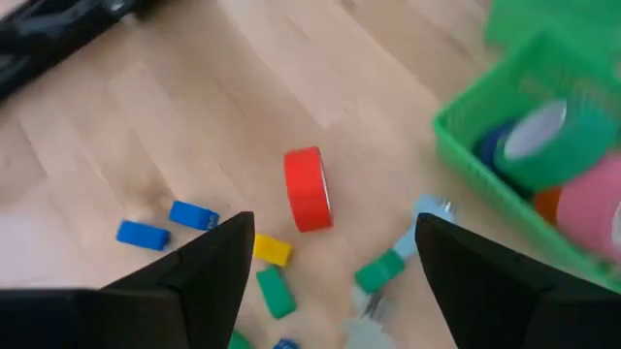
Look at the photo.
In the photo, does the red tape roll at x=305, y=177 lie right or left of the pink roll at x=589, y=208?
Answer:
left
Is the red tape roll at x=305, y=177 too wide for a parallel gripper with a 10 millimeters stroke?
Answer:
Yes.
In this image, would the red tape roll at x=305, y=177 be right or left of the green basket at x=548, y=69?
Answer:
left
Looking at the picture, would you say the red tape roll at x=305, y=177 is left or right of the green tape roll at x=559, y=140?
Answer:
left
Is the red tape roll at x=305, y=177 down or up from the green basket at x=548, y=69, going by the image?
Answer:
down
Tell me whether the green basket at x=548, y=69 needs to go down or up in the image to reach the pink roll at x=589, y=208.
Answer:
down
